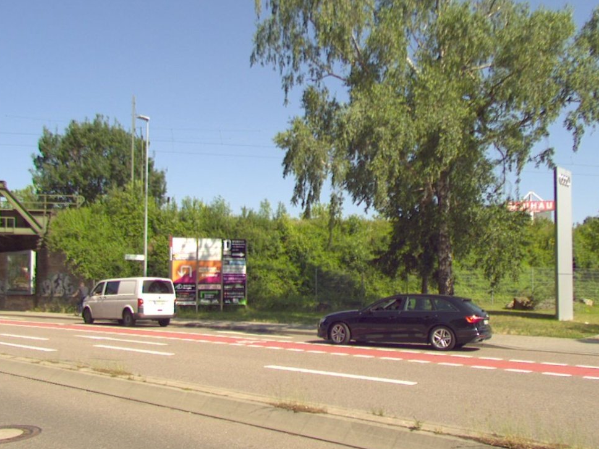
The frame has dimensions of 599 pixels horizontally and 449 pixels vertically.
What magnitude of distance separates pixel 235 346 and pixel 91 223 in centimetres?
2659

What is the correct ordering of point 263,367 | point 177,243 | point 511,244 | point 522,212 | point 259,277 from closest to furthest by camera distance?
point 263,367
point 511,244
point 522,212
point 177,243
point 259,277

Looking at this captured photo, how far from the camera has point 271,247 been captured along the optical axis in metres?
40.0

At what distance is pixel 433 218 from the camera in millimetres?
26721

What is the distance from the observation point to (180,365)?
11.2m

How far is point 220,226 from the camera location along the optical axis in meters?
41.3

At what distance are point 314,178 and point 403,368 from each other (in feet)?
34.7

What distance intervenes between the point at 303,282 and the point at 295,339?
57.5 ft

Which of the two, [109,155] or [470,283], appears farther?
[109,155]

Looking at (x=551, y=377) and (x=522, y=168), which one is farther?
(x=522, y=168)

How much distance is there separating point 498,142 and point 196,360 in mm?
16199

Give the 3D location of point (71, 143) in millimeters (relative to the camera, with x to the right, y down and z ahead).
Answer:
(-20932, -7144, 57198)

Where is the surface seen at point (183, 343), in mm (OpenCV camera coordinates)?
(-3282, 3282, 17230)

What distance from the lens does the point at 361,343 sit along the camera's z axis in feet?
52.7

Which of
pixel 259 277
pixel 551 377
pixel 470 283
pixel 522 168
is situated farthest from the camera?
pixel 470 283

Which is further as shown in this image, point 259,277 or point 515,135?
point 259,277

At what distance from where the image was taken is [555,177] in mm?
23386

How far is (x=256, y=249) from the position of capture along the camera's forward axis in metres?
39.9

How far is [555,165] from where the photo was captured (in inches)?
947

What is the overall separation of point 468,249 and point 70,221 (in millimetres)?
26545

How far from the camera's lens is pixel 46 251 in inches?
1502

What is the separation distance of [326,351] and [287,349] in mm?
1076

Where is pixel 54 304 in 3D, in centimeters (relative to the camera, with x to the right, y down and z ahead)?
(-1527, 490, 3815)
